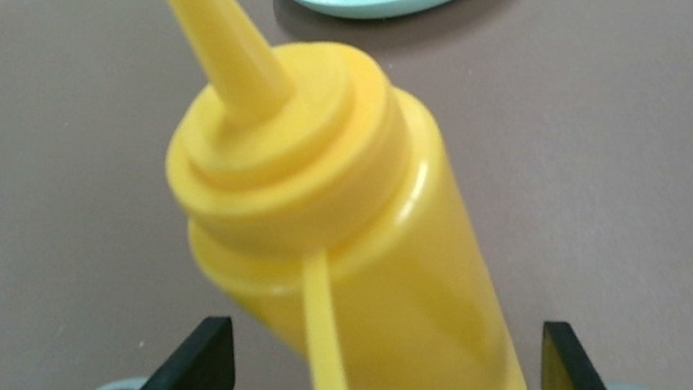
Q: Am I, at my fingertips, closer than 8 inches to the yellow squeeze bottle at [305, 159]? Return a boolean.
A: true
